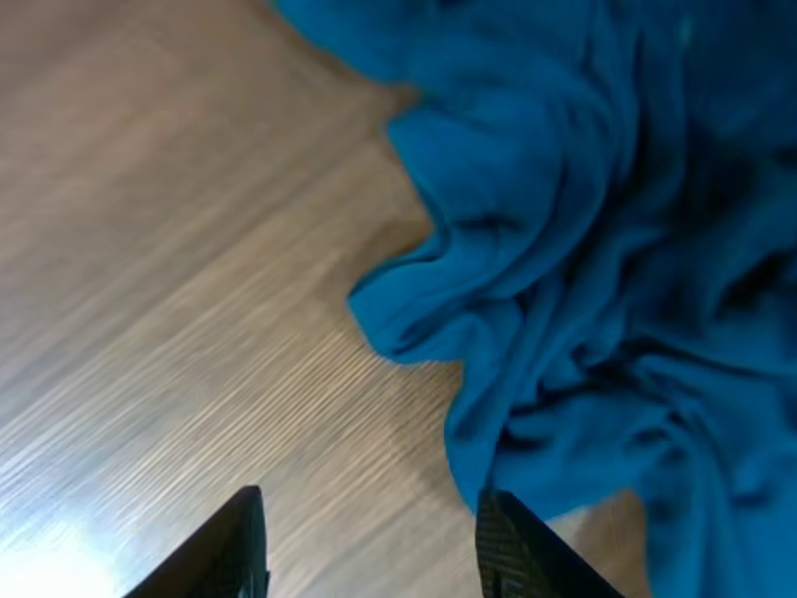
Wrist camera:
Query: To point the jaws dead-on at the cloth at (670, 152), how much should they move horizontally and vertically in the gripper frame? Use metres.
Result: Shift 0.135 metres to the right and 0.029 metres up.
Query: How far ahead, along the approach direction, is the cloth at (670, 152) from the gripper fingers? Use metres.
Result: 0.201 metres or so.
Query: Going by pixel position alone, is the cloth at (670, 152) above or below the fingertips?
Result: The cloth at (670, 152) appears above the fingertips in the picture.
